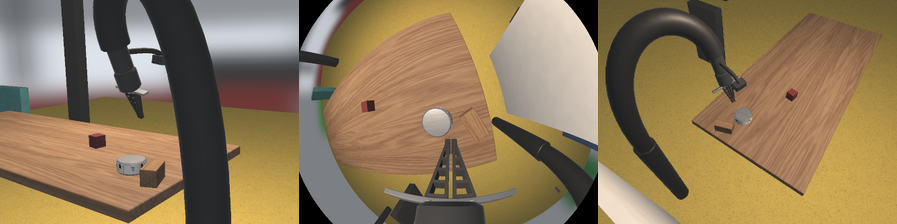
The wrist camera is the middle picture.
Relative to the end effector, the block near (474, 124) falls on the right.
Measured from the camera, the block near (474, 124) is 24.6 cm away.
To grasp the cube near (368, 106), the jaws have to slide left.
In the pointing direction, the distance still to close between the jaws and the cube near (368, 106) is 15.6 cm.
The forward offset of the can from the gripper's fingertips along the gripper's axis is 12.0 cm.
